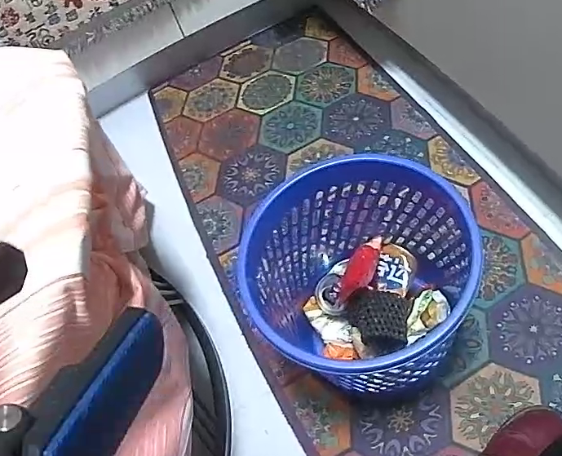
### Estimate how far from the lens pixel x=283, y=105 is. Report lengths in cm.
Approx. 91.1 cm

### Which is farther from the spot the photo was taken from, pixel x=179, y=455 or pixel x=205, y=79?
Pixel x=205, y=79

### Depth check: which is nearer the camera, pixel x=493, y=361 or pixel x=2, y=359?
Pixel x=2, y=359

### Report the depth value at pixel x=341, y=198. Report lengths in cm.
Approx. 55.9 cm

